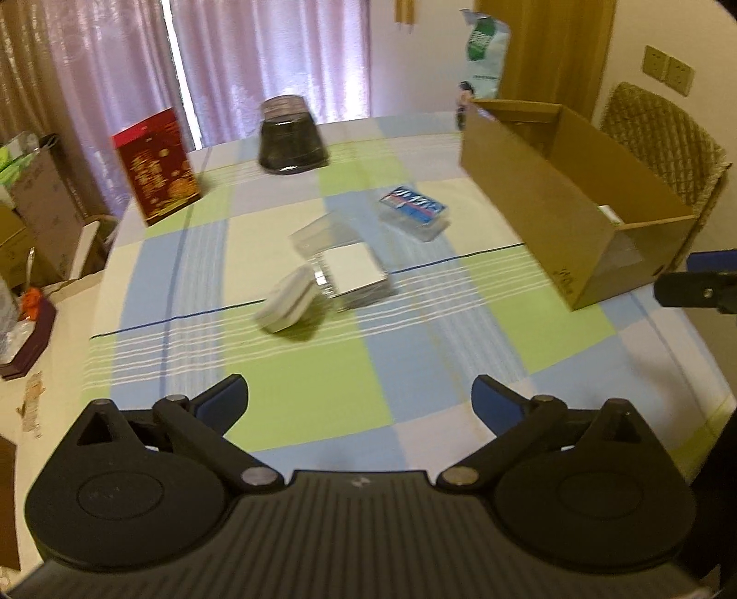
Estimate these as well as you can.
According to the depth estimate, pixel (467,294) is 37.8 cm from the camera.
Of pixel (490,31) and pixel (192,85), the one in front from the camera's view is pixel (490,31).
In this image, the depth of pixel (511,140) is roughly 38.7 cm.
